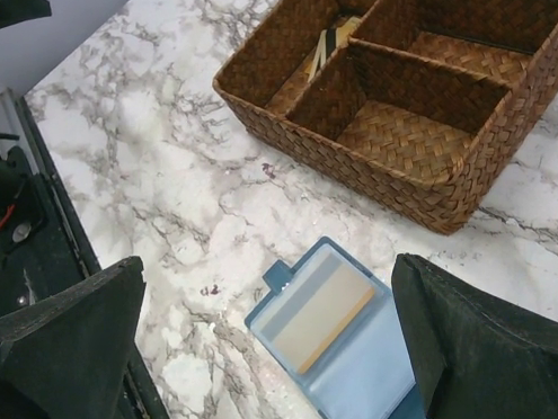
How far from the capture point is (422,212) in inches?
13.04

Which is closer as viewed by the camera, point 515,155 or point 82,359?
point 82,359

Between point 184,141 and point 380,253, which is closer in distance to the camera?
point 380,253

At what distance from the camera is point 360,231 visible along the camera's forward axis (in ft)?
1.245

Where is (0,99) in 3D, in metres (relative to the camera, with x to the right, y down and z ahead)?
(-0.503, -0.199, 0.800)

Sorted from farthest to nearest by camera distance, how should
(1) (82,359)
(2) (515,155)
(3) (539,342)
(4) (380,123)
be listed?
(4) (380,123) > (2) (515,155) > (1) (82,359) > (3) (539,342)

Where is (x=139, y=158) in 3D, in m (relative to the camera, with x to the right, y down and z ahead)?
(-0.174, -0.064, 0.553)

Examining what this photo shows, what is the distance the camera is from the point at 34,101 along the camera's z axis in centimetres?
74.7

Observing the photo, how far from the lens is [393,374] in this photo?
0.972 feet

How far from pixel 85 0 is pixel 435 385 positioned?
34.67 inches

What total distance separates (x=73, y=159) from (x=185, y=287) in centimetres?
30.6

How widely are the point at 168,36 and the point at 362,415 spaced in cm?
58.6

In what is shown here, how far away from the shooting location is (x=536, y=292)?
30.1 cm

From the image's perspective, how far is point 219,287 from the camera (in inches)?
16.27

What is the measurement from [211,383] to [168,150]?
0.284 meters

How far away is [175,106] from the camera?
0.573 metres

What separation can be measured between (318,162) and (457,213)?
12.8 cm

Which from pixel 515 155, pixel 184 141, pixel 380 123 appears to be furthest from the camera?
pixel 184 141

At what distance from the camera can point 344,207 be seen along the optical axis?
15.64 inches

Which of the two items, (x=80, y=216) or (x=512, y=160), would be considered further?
(x=80, y=216)

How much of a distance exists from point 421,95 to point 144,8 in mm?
551

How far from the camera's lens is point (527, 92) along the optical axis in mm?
303

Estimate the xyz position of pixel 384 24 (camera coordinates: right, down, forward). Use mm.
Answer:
(98, -172, 405)
